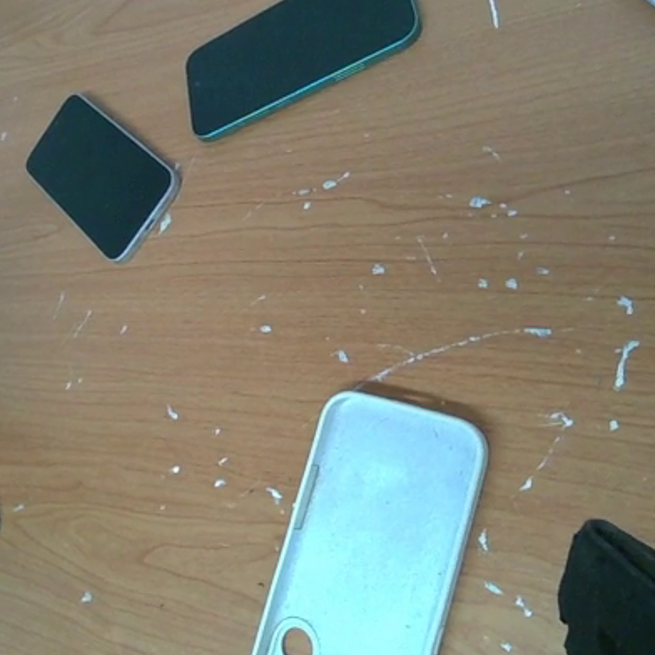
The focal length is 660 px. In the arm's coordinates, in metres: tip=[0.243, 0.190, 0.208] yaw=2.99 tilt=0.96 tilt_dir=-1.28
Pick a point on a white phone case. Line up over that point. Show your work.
White phone case: at (378, 535)
Where the gripper would land: (534, 546)
Offset right in the picture ≈ -0.063 m
Offset up in the picture ≈ 0.004 m
Picture right, in the arm's axes = (cos(yaw), sin(yaw)) = (cos(2.99), sin(2.99)) = (-0.989, 0.151)
Picture up, in the arm's axes = (-sin(yaw), cos(yaw)) = (-0.151, -0.989)
Move = offset right × picture right + offset up × picture up = -0.063 × (-0.989, 0.151) + 0.004 × (-0.151, -0.989) = (0.062, -0.013) m
Target = tip + move = (0.243, 0.190) + (0.062, -0.013) = (0.305, 0.177) m
Length of the move = √(0.062² + (-0.013)²) = 0.063 m
Lined up already (within 0.02 m)? 0.063 ≥ 0.02, so no
